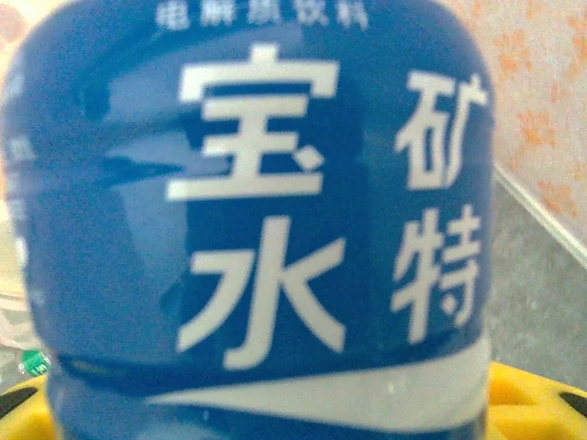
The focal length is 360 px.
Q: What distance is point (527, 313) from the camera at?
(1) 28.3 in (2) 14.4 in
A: (2) 14.4 in
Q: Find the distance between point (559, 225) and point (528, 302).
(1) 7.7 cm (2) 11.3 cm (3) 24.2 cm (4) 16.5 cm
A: (2) 11.3 cm
